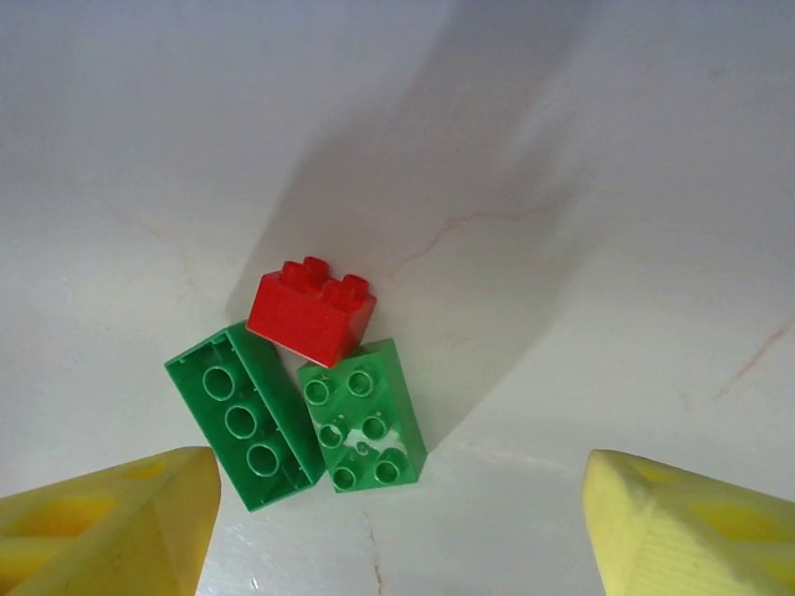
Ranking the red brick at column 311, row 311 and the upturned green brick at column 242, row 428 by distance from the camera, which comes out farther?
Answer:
The upturned green brick is the more distant one.
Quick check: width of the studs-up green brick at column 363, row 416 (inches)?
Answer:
Best guess: 1.4 inches.
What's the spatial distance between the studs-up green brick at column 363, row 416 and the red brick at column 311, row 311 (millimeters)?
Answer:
The distance is about 42 millimeters.
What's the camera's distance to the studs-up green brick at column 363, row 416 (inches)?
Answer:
About 6.5 inches from the camera.
